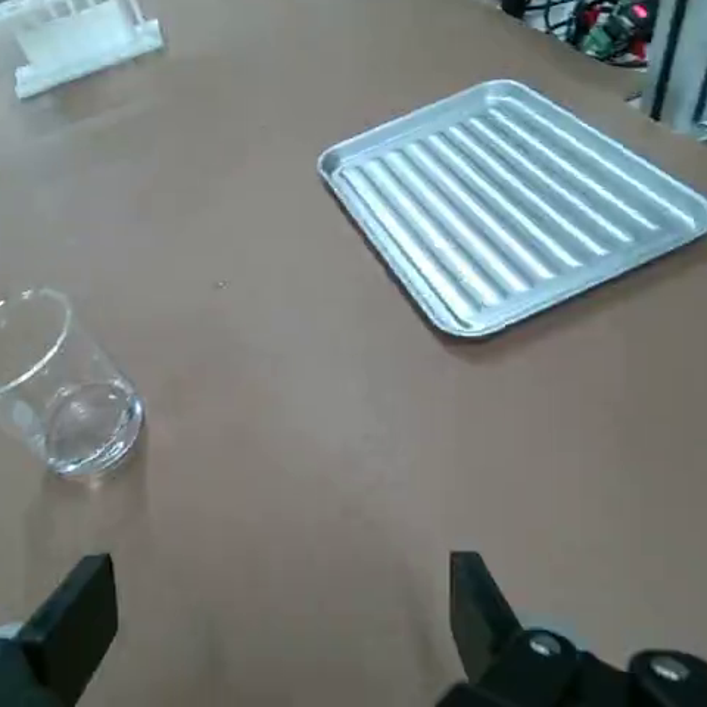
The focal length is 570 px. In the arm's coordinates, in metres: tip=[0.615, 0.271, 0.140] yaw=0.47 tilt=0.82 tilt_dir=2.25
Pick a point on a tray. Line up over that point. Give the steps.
Tray: pixel (501, 206)
Going straight down, the gripper lands at: (368, 660)
Gap right in the image ≈ 0.119 m
Gap up in the image ≈ 0.293 m
Image right, in the arm's axes = (cos(yaw), sin(yaw)) = (cos(0.47), sin(0.47)) = (0.892, 0.453)
Image up, in the arm's axes = (-sin(yaw), cos(yaw)) = (-0.453, 0.892)
Move = gap right · image right + gap up · image up = 0.119 · (0.892, 0.453) + 0.293 · (-0.453, 0.892) = (-0.027, 0.315) m
Goal = tip + move = (0.615, 0.271) + (-0.027, 0.315) = (0.588, 0.586) m
Length of the move = √((-0.027)² + 0.315²) = 0.316 m
Lined up to begin with (within 0.02 m)? 0.316 ≥ 0.02, so no
